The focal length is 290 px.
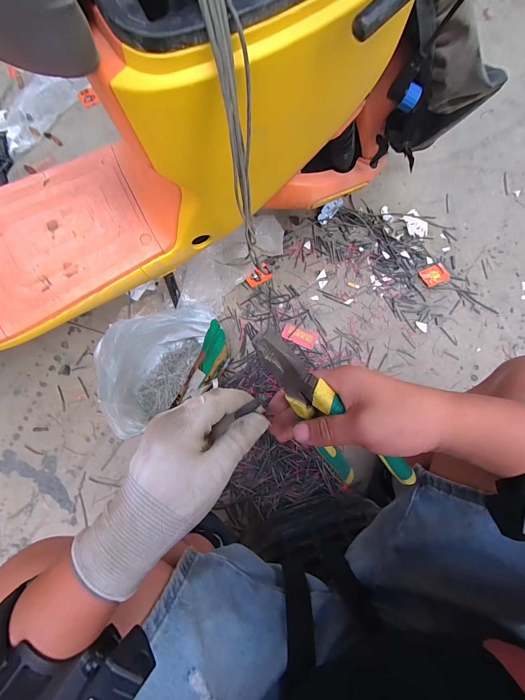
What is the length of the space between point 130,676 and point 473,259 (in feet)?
3.458

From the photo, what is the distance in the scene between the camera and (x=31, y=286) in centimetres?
55.4

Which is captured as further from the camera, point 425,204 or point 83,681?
point 425,204

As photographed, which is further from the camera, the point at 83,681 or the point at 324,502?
the point at 324,502

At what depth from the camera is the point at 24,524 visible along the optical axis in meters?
0.700

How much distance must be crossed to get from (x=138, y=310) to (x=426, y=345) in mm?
778

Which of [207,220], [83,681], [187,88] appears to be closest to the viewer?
[83,681]

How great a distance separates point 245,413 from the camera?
239 millimetres

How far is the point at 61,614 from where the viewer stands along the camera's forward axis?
0.628 feet

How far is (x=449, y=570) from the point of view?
1.072 ft

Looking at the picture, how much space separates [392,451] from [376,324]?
2.064 ft

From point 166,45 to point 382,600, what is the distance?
0.620 metres

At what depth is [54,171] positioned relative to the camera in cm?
57.1

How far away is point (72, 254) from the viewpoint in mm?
555

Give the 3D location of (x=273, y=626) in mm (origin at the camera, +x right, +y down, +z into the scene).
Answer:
(14, 330, 352)

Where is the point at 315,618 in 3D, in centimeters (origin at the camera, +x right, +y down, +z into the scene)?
(6.5, 33.0, 36.2)

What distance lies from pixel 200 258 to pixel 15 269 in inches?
15.21

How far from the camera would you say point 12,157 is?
90.9 centimetres

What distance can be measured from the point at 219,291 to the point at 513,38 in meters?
1.354

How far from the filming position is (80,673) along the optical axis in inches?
7.65

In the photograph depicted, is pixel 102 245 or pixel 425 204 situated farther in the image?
pixel 425 204

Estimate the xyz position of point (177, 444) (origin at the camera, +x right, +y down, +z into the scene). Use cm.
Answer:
(-6.0, 6.7, 20.9)

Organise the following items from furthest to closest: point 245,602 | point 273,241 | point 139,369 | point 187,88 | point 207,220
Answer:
point 273,241 > point 139,369 > point 207,220 > point 245,602 > point 187,88
